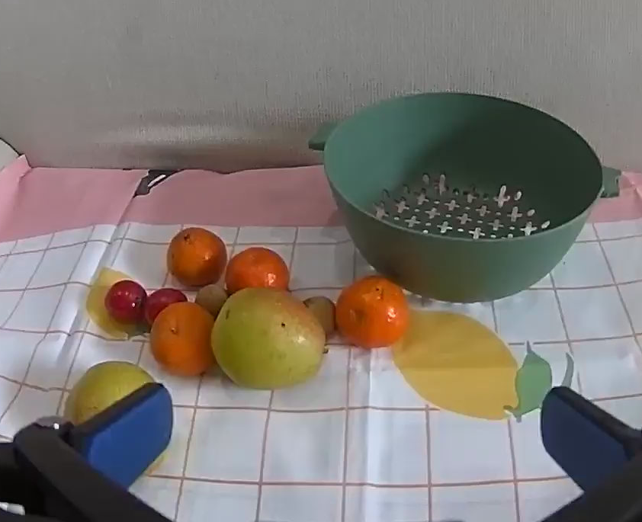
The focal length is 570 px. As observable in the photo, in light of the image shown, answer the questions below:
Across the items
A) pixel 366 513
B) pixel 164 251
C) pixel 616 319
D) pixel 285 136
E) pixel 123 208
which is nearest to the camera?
pixel 366 513

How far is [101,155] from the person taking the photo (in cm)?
59.4

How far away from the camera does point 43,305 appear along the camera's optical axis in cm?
42.7

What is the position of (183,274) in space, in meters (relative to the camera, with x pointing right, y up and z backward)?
(-0.102, -0.010, -0.417)

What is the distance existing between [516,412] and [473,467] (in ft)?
0.152

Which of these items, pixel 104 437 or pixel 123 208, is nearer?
pixel 104 437

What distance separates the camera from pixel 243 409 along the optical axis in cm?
35.3

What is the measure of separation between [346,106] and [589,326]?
303 millimetres

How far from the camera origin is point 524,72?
49.7 cm

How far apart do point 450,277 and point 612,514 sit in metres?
0.286

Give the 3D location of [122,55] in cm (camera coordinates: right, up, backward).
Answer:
(-20.7, 20.9, -53.6)

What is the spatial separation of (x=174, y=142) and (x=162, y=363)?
0.950 ft

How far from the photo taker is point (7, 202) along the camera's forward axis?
1.867 ft

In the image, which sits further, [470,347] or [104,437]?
[470,347]

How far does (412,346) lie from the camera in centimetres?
37.2

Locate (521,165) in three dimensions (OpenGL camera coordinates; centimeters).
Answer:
(16.7, 8.0, -45.4)

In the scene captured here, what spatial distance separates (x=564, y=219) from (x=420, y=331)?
0.146 metres

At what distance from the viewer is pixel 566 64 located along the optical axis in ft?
1.598

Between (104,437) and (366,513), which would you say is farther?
(366,513)

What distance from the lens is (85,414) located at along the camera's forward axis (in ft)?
0.965

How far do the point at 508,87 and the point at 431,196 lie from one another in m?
0.138

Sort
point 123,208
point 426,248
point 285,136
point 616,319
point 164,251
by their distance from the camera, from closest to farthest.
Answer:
point 426,248 < point 616,319 < point 164,251 < point 123,208 < point 285,136

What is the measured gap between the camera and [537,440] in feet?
1.028
